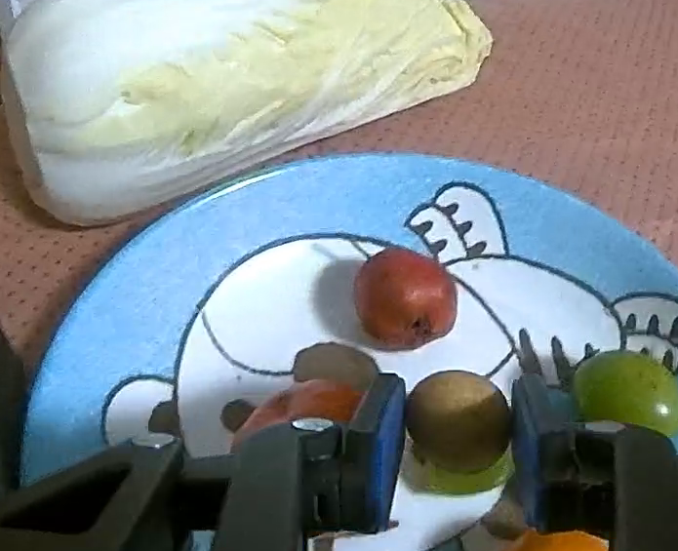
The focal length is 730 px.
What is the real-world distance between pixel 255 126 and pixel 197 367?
81 millimetres

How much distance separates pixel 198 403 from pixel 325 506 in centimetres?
11.5

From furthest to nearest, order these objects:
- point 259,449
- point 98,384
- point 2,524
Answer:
point 98,384 > point 259,449 > point 2,524

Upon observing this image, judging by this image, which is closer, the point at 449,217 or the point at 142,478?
the point at 142,478

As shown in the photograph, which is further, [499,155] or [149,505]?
[499,155]

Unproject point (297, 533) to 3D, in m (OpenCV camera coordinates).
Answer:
(-0.005, 0.029, 0.079)

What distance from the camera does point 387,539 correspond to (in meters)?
0.185

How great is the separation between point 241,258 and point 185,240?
0.020 m

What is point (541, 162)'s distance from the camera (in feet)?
0.929

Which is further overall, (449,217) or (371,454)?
(449,217)

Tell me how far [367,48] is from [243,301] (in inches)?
3.97

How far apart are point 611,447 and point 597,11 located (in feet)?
1.111

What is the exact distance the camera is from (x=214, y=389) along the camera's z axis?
21.2 cm

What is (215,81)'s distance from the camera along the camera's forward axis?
22.4 centimetres

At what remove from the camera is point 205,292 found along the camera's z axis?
0.223 m

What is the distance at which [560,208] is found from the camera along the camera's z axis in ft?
0.747

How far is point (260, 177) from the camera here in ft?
0.752

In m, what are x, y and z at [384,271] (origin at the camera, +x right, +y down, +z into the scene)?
(0.013, -0.001, 0.210)

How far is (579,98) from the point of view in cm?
31.3

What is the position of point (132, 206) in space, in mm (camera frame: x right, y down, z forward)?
(-70, -22, 238)

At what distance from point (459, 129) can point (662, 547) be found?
0.244 metres

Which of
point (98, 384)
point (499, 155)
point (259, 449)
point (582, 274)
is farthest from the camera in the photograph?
point (499, 155)

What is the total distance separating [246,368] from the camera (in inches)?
8.56
